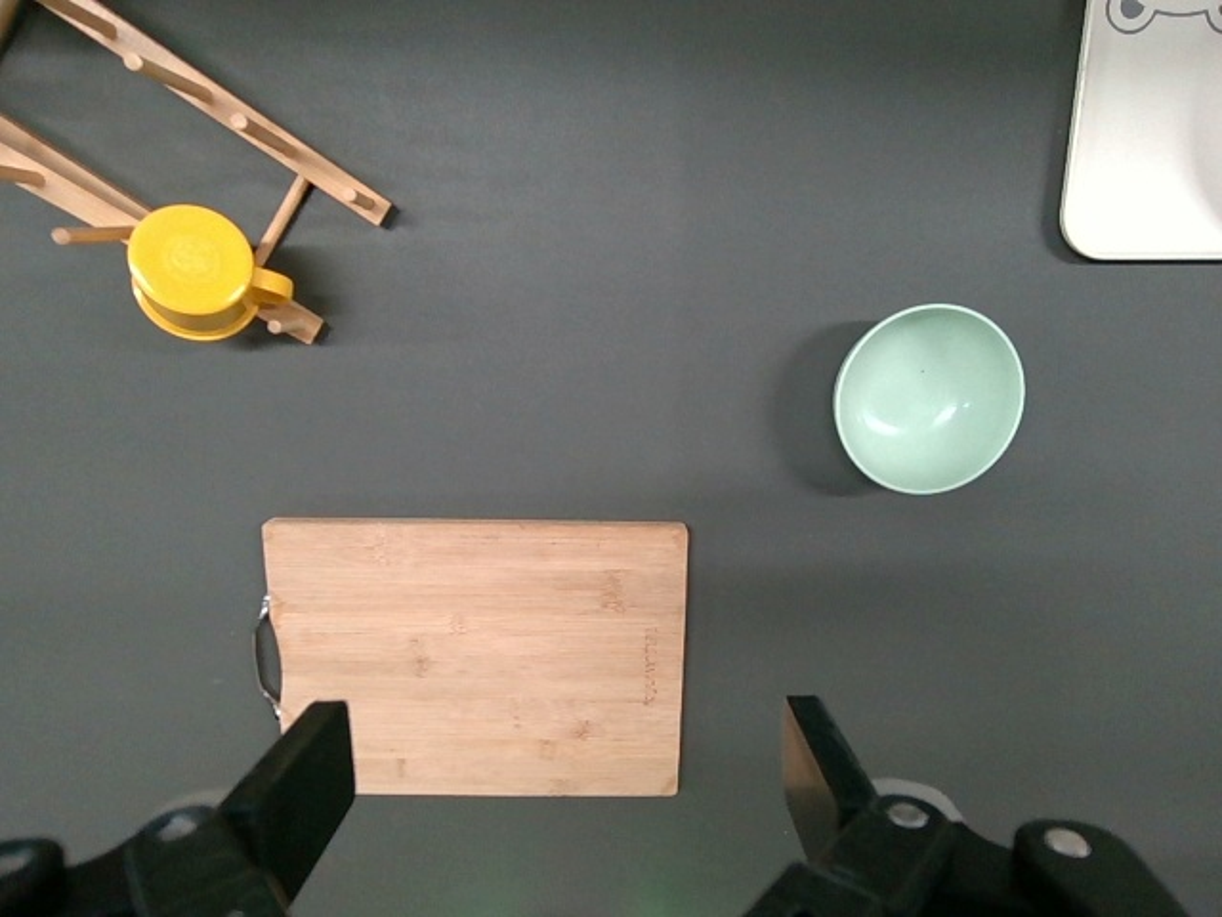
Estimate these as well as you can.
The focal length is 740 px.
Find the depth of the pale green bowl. 562 mm
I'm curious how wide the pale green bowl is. 132 mm
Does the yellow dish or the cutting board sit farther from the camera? the cutting board
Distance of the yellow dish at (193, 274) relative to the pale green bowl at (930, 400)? 512 mm
